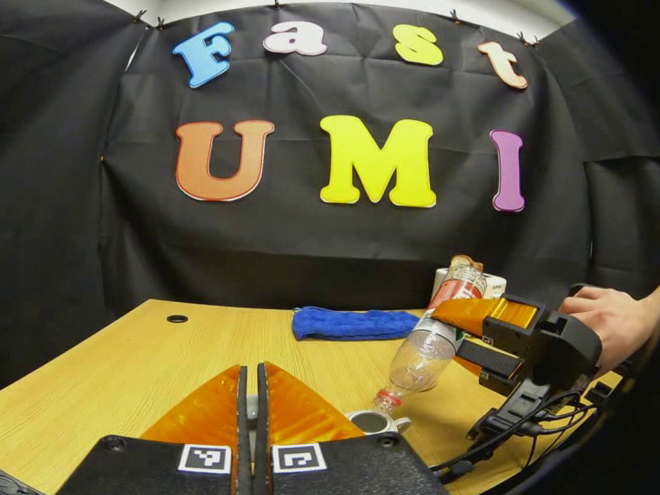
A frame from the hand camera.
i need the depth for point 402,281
About 32 in.
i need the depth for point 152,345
About 18 in.
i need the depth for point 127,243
About 30 in.
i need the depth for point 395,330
About 25 in.
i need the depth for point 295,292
About 31 in.
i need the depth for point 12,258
About 16 in.
